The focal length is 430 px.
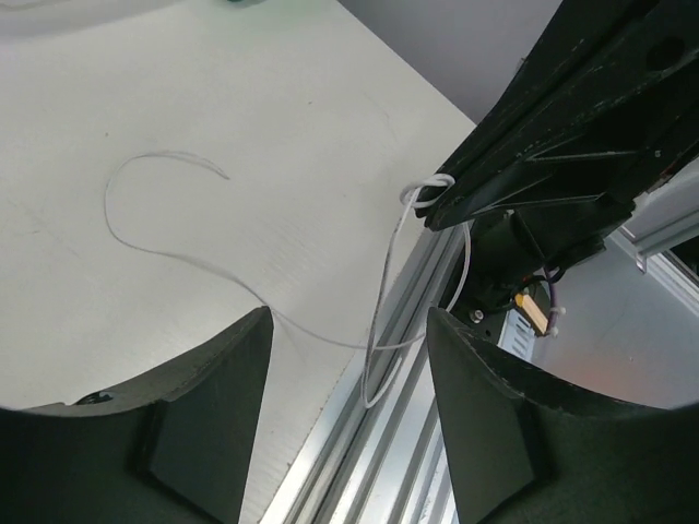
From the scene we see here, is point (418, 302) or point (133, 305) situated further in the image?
point (418, 302)

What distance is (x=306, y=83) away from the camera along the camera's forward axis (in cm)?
47.4

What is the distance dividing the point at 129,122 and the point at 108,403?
0.334 m

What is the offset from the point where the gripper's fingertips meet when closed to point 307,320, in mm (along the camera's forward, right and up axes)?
(186, -33, -23)

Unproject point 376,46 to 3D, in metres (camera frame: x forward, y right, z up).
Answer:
(0.586, 0.033, 0.306)

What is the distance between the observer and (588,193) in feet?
0.557

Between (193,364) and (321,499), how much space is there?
0.226 m

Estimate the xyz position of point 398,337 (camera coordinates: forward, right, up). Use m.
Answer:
(0.371, 0.040, -0.060)

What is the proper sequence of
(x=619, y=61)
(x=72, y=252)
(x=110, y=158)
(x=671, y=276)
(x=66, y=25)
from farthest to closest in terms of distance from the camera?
(x=671, y=276) > (x=66, y=25) > (x=110, y=158) > (x=72, y=252) > (x=619, y=61)

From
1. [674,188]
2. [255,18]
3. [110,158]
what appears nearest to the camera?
[110,158]

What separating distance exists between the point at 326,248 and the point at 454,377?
27.6 centimetres

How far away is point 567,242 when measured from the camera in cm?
36.5

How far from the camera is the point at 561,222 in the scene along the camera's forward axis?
14.21 inches

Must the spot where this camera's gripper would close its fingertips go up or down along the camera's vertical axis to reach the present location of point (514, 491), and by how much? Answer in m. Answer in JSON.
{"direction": "down", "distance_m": 0.019}

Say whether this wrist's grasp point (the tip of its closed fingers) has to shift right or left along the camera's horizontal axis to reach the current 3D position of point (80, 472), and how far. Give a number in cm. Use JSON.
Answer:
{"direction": "left", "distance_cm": 3.2}

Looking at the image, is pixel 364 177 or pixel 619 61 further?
pixel 364 177

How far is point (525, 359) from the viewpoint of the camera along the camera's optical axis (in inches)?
17.20

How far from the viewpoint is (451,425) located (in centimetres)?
11.4

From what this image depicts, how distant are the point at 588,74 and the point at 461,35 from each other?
22.56 inches

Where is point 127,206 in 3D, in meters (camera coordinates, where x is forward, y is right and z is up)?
(0.306, -0.162, 0.045)

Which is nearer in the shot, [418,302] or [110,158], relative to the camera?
[110,158]

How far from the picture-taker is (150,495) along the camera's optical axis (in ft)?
0.216

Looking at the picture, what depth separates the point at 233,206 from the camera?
35.1 centimetres

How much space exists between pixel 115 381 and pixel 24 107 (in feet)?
0.695

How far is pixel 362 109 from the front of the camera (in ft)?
1.644

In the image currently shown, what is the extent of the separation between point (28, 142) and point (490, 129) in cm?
31.2

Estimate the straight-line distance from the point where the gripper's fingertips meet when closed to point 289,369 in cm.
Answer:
17.4
